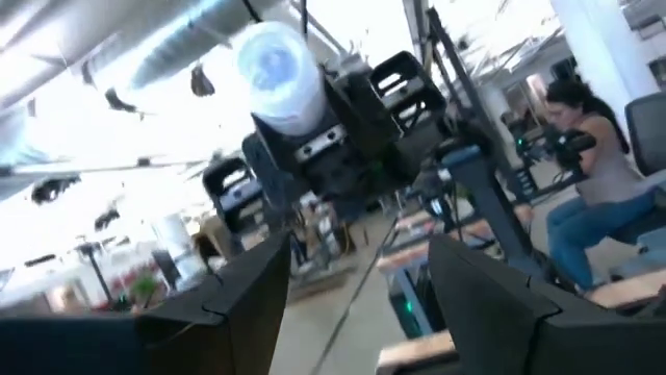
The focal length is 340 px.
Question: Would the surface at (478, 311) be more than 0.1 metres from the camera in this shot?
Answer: No.

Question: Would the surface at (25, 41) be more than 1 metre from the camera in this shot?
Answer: Yes.

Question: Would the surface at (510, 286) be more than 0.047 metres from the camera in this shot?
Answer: Yes.

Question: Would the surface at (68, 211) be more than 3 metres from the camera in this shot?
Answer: Yes.

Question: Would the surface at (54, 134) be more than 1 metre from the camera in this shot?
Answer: Yes.

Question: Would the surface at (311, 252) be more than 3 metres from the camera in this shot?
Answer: Yes.

